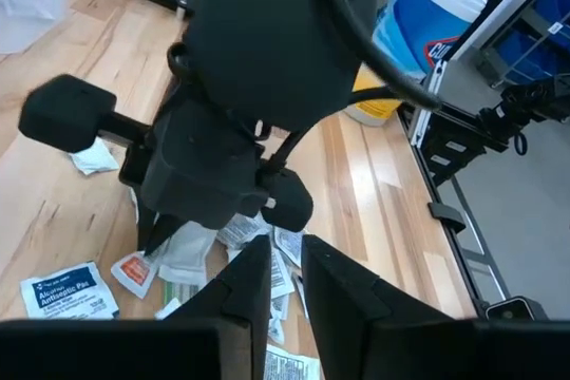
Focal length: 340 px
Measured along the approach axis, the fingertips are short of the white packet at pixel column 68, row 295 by 3.7 inches.
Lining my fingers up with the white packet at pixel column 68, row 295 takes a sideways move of 5.4 inches to the left.
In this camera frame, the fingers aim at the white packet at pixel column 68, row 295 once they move down.
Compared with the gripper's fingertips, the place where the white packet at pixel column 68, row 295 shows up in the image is lower.
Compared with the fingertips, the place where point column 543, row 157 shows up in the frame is higher.
